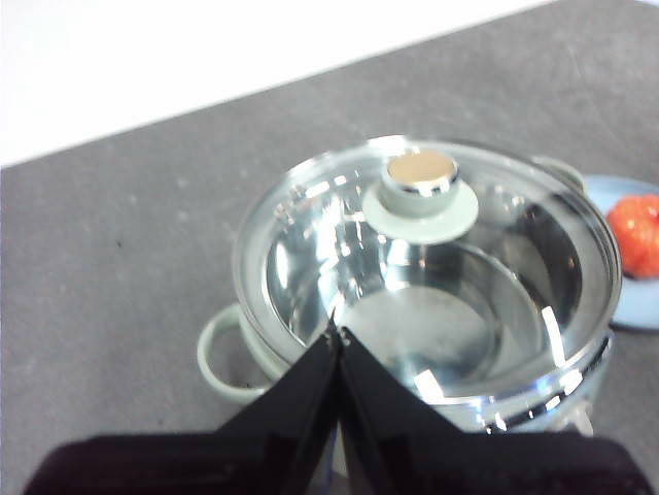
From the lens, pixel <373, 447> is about 7.7 cm away.
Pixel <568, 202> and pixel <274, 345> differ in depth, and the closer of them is pixel <274, 345>.
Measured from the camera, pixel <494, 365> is 34.9 cm away.
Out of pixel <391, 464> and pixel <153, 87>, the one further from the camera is pixel <153, 87>.
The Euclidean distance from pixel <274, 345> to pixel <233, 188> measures 38.1 cm.
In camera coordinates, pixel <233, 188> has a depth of 60.4 cm.
